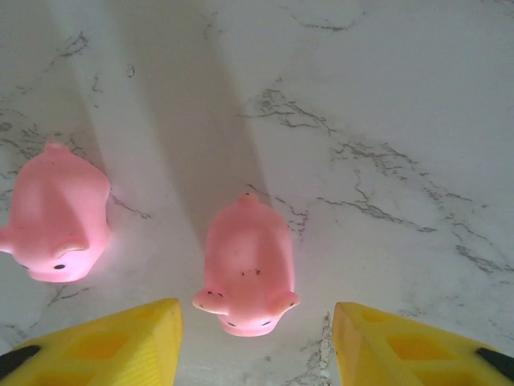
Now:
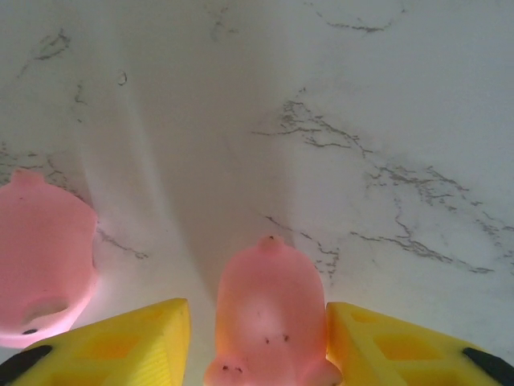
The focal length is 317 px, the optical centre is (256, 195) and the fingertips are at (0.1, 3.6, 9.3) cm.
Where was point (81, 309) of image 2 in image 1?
[97, 256]
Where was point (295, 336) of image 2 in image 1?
[264, 271]
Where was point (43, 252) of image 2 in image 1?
[69, 205]
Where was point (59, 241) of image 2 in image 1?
[81, 197]
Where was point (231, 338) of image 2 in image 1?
[214, 272]
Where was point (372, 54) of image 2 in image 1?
[337, 49]
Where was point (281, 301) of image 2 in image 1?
[253, 244]
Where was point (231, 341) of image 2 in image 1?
[214, 275]
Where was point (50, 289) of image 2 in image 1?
[75, 233]
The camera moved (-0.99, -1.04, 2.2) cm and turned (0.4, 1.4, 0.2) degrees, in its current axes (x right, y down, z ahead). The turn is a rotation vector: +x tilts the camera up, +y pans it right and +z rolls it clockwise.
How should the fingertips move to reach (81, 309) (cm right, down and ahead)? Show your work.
In image 1: (97, 256)
Lens distortion: small
Corrected for the turn = (97, 256) rotated by (-0.4, -1.4, -0.2) degrees = (87, 260)
Shift in y = 260 - 309 = -49 px
Pixels from centre = 260 - 195 = 65 px
Depth = (focal length * move down - pixels from centre * move ahead) / shift = (317 * (-1.04) - 65 * 2.2) / (-49) = (-329.68 - 143) / (-49) = -472.68 / (-49) = 9.6 cm
Right of the camera = (x - centre x) * depth / focal length = (81 - 256) * 9.6 / 317 = -5.3 cm
Down from the camera = (y - centre y) * depth / focal length = (309 - 195) * 9.6 / 317 = 3.5 cm
From the fingertips = (right, down, depth) - fingertips = (-5.3, 3.5, 9.6) - (0.1, 3.6, 9.3) = (-5.4, -0.1, 0.3) cm
Would the fingertips close on that exact spot? no
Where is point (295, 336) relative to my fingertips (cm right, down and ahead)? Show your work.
In image 1: (264, 271)
Lens distortion: small
Corrected for the turn = (264, 271) rotated by (-0.4, -1.4, -0.2) degrees = (257, 273)
Shift in y = 273 - 336 = -63 px
Pixels from centre = 273 - 195 = 78 px
Depth = (focal length * move down - pixels from centre * move ahead) / shift = (317 * (-1.04) - 78 * 2.2) / (-63) = (-329.68 - 171.6) / (-63) = -501.28 / (-63) = 8.0 cm
Right of the camera = (x - centre x) * depth / focal length = (295 - 256) * 8.0 / 317 = 1.0 cm
Down from the camera = (y - centre y) * depth / focal length = (336 - 195) * 8.0 / 317 = 3.6 cm
From the fingertips = (right, down, depth) - fingertips = (1.0, 3.6, 8.0) - (0.1, 3.6, 9.3) = (0.9, 0.0, -1.3) cm
Would the fingertips close on that exact spot? yes
